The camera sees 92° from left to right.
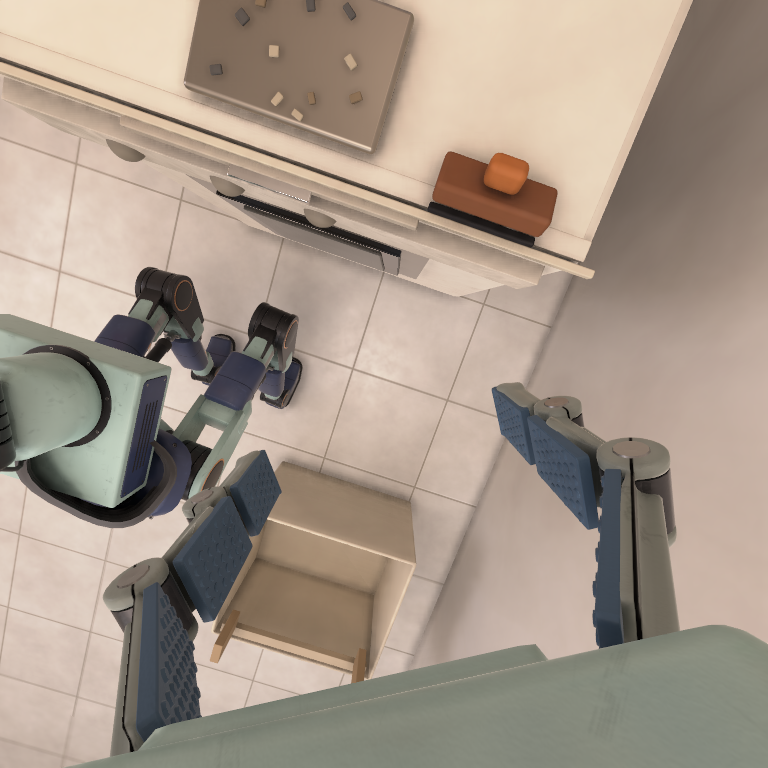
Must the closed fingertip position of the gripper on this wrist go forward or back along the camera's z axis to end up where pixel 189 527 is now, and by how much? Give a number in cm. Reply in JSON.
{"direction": "back", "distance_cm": 4.0}

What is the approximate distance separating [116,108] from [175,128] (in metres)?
0.07

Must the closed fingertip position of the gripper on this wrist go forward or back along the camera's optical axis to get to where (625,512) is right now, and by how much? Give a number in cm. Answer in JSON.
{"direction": "back", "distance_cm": 9.0}

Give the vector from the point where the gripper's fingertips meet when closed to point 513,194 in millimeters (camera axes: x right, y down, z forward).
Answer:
(136, -228, 218)

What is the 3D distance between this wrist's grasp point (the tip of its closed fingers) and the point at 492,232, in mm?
353

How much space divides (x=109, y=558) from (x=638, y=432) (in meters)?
1.90

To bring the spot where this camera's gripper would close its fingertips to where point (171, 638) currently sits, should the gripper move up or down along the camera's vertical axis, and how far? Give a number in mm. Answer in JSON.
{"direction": "down", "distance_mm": 31}

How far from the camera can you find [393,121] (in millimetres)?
415

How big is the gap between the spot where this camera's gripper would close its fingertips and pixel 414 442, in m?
1.23

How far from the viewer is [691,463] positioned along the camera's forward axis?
1.964 ft

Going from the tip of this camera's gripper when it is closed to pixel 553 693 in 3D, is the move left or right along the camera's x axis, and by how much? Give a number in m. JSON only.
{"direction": "right", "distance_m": 0.017}

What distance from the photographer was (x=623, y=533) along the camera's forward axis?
2.87 inches

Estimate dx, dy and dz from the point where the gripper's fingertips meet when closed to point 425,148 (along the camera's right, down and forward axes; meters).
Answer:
(0.048, -0.298, 0.252)

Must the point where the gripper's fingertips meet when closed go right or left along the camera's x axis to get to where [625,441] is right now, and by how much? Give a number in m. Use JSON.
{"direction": "right", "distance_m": 0.065}

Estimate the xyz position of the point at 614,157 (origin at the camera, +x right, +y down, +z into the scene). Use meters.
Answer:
(0.259, -0.255, 0.416)

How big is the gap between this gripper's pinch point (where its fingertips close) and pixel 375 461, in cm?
125.6

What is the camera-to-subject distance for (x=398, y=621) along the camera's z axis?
5.006 ft

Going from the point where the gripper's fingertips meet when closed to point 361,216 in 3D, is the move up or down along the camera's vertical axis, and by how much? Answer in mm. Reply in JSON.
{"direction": "up", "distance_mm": 241}

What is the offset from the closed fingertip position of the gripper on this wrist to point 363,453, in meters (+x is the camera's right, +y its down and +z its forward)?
(-0.077, 0.231, 1.224)

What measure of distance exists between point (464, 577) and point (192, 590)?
55.01 inches
